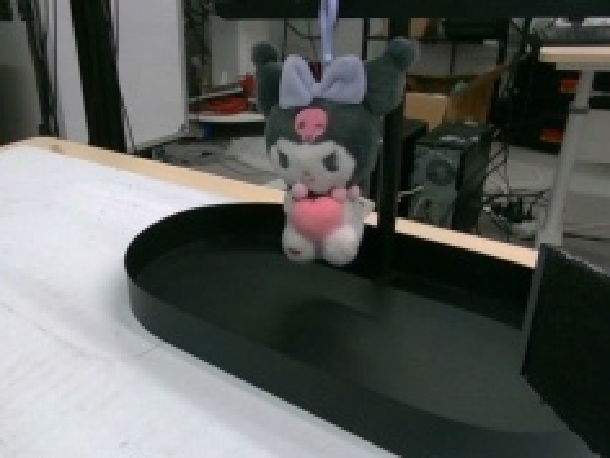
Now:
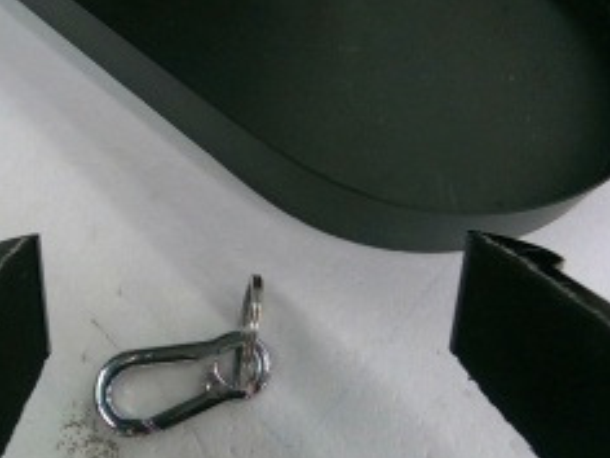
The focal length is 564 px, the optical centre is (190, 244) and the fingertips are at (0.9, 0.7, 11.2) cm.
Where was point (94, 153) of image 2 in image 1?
[277, 441]
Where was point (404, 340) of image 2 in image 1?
out of view
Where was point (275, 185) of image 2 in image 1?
[412, 444]
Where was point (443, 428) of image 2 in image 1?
out of view
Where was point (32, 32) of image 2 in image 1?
[212, 374]
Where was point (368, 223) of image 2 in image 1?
out of view
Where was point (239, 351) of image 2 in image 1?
out of view
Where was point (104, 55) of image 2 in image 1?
[272, 378]
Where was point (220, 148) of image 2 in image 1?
[368, 425]
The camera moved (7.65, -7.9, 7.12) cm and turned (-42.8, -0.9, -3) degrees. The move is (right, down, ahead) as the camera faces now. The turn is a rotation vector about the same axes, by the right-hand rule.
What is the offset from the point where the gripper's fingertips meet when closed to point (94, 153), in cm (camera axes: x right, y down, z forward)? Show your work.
Same point in image 1: (277, 441)
Lens distortion: small
Corrected for the turn = (277, 441) rotated by (42.8, 0.9, 3) degrees = (290, 3)
Shift in x = 290 - 94 = 196 px
Pixels from centre = 290 - 190 = 100 px
Depth = (focal length × move right - pixels from centre × move ahead) / shift = (564 × 7.65 - 100 × 7.12) / 196 = (4314.6 - 712) / 196 = 3602.6 / 196 = 18.4 cm
Right of the camera = (x - centre x) × depth / focal length = (94 - 190) × 18.4 / 564 = -3.1 cm
Down from the camera = (y - centre y) × depth / focal length = (153 - 244) × 18.4 / 564 = -3.0 cm
From the fingertips = (right, down, depth) - fingertips = (-3.1, -3.0, 18.4) - (0.9, 0.7, 11.2) = (-4.0, -3.7, 7.2) cm
Would the fingertips close on that exact spot? no
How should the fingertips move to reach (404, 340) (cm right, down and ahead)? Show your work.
Same point in image 1: out of view, so can't triangulate
Estimated depth ≈ 15.9 cm
Right of the camera = (x - centre x) × depth / focal length = (404 - 190) × 15.9 / 564 = 6.0 cm
Down from the camera = (y - centre y) × depth / focal length = (340 - 244) × 15.9 / 564 = 2.7 cm
From the fingertips = (right, down, depth) - fingertips = (6.0, 2.7, 15.9) - (0.9, 0.7, 11.2) = (5.1, 2.0, 4.7) cm
Would the fingertips close on that exact spot? no
